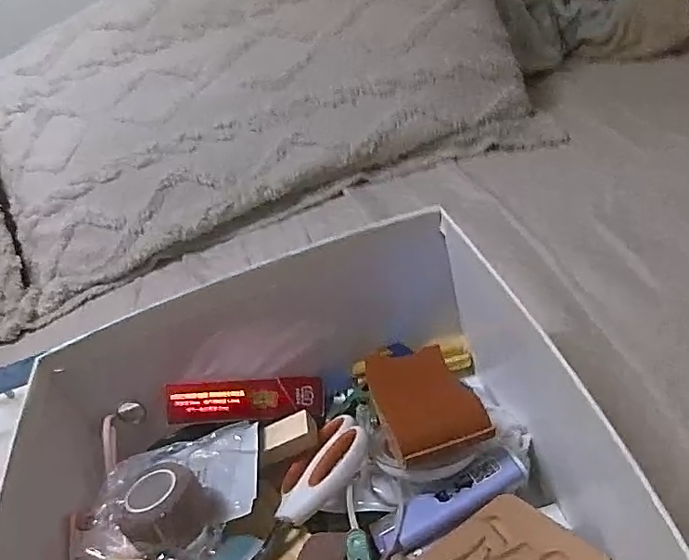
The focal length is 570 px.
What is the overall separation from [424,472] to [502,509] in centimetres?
3.9

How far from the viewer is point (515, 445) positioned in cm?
26.1

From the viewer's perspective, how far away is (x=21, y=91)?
646 millimetres

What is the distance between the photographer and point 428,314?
0.356m

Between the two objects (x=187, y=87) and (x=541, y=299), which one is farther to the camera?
(x=187, y=87)

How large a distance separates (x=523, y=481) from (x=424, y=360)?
0.095m

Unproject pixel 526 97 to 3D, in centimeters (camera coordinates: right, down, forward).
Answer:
(22.1, -23.6, 66.6)

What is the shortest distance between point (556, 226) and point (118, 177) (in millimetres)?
473

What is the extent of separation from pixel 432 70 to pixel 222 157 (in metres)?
0.258

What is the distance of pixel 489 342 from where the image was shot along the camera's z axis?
30.6cm

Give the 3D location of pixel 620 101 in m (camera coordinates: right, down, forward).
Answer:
(0.358, -0.256, 0.676)

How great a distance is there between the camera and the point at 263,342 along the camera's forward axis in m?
0.344

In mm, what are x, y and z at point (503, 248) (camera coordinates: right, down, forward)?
(136, -31, 482)

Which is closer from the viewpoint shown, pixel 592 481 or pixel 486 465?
pixel 592 481

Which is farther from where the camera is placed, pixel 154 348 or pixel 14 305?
pixel 14 305

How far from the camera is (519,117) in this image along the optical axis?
65.8cm

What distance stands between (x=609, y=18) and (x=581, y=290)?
613 mm

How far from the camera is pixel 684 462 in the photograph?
27.1cm

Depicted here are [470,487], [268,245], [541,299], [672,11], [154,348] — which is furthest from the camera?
[672,11]

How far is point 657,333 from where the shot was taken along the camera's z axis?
1.166 feet

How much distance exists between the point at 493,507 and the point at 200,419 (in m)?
0.161

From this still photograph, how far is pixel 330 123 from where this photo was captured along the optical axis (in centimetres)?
62.8

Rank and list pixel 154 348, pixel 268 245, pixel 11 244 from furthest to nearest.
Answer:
pixel 11 244
pixel 268 245
pixel 154 348
